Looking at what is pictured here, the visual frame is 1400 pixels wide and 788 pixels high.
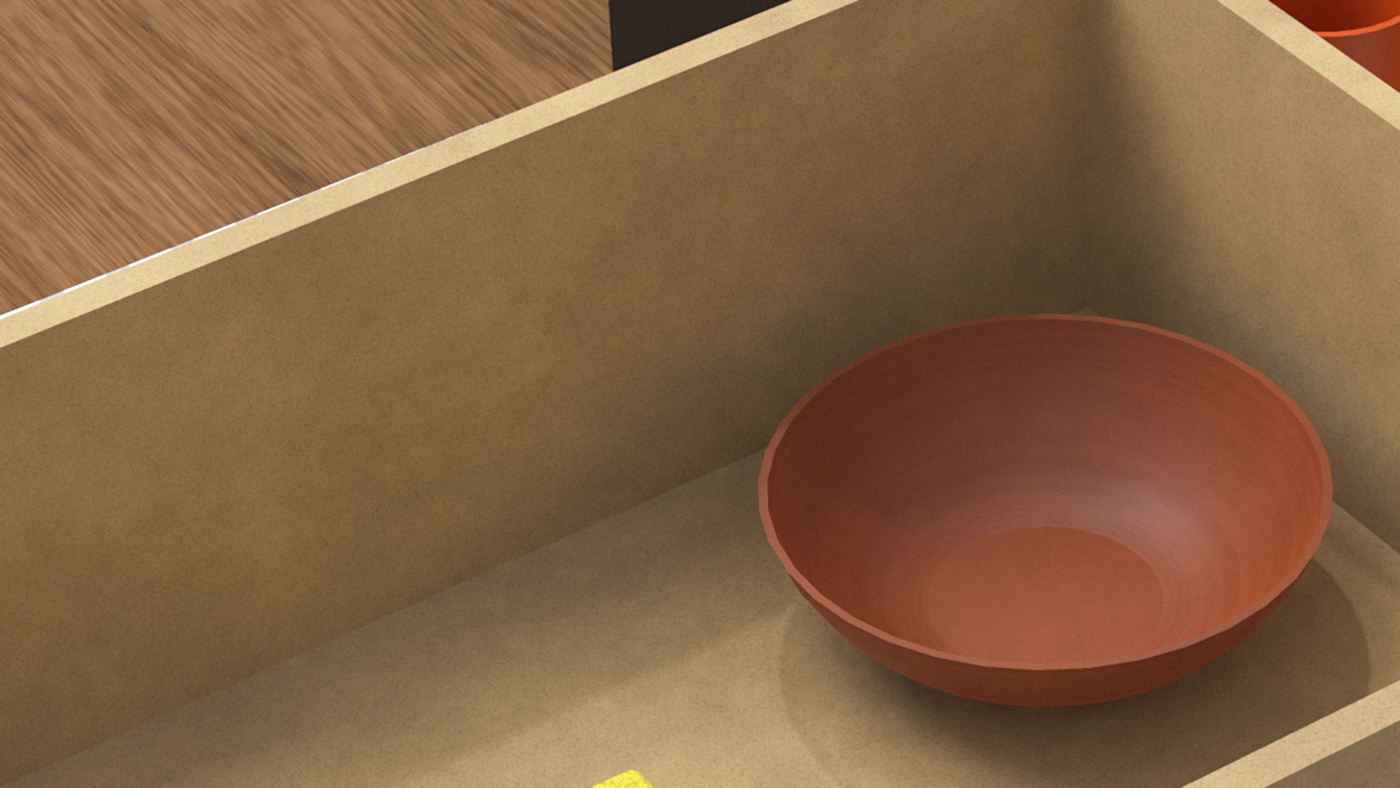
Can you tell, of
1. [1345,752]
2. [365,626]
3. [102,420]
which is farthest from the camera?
[365,626]

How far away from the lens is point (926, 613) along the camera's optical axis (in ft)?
5.912

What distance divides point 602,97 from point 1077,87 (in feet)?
0.660

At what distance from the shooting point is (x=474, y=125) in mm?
3427

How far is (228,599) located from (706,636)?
159mm

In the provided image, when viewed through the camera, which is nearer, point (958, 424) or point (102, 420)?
point (102, 420)

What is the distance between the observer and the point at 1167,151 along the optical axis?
1.854m

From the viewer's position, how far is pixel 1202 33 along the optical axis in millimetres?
1806

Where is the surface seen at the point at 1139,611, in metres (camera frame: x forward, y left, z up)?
(1.798, -0.145, -0.072)

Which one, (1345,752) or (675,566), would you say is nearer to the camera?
(1345,752)

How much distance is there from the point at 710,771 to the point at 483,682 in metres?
0.089

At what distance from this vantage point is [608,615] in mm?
1815

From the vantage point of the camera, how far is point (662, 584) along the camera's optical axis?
5.993 feet

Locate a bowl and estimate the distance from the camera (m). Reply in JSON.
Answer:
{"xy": [1045, 505], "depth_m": 1.842}

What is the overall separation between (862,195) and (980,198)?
54mm

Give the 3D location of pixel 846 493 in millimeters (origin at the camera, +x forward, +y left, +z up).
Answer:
(1822, -49, -33)

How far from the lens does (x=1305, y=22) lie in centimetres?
198.1

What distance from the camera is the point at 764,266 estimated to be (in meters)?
1.838
